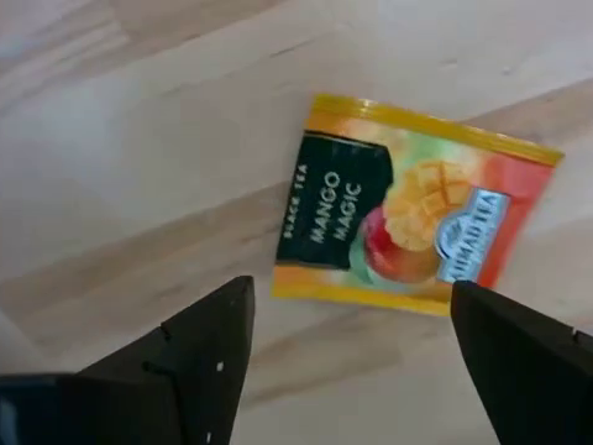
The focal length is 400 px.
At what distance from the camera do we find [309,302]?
14.5 cm

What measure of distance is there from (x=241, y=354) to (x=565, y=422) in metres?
0.064

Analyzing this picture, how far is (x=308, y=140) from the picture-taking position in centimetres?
11.3

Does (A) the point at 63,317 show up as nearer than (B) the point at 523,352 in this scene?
No

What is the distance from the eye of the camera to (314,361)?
0.528 feet

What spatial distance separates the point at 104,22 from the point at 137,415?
0.302ft

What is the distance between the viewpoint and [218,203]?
12.5 cm

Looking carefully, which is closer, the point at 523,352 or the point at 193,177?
the point at 523,352

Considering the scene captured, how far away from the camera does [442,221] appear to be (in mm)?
125

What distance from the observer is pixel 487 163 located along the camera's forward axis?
0.384 feet

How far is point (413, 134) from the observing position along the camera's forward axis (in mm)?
113

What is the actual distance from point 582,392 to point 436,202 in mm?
71

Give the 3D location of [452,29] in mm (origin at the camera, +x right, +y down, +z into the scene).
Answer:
(40, -50, 101)

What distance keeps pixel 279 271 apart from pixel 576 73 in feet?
0.346

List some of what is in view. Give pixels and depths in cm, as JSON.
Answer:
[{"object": "yellow-red-black tea sachet", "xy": [410, 211], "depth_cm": 12.4}]

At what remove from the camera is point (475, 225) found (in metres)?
0.126

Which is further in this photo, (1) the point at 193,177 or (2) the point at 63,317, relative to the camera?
(2) the point at 63,317

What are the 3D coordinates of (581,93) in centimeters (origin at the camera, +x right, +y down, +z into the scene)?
(8.1, -3.7, 10.9)
